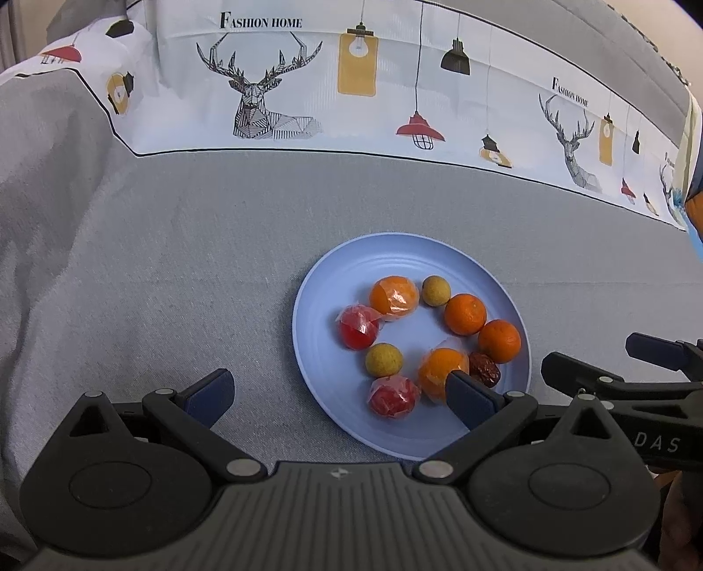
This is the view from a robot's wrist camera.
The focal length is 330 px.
<question>For the surface at x=470, y=242 and the surface at x=87, y=348, which is farther from the camera?</question>
<answer>Looking at the surface at x=470, y=242 and the surface at x=87, y=348, the one further back is the surface at x=470, y=242.</answer>
<question>How far does the surface at x=406, y=342 lie from the point of view of this shot?</question>
<answer>The distance between the lens and the surface at x=406, y=342 is 26 centimeters.</answer>
<question>Next: depth of the surface at x=226, y=114 minus depth of the surface at x=87, y=374.</question>
<answer>The surface at x=226, y=114 is more remote from the camera than the surface at x=87, y=374 by 21 centimeters.</answer>
<question>I want the one farther from the camera, the surface at x=63, y=323 or the surface at x=374, y=170.</question>
<answer>Of the surface at x=63, y=323 and the surface at x=374, y=170, the more remote from the camera is the surface at x=374, y=170.</answer>
